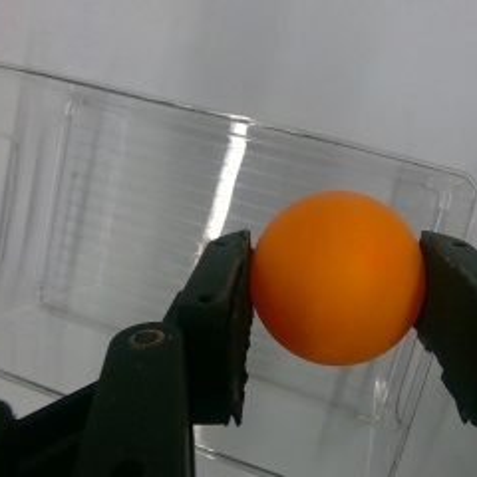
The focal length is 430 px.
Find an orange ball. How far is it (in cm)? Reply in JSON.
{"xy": [336, 263], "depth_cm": 7.8}
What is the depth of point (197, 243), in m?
0.283
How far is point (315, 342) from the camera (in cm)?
8.0
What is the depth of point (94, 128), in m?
0.289
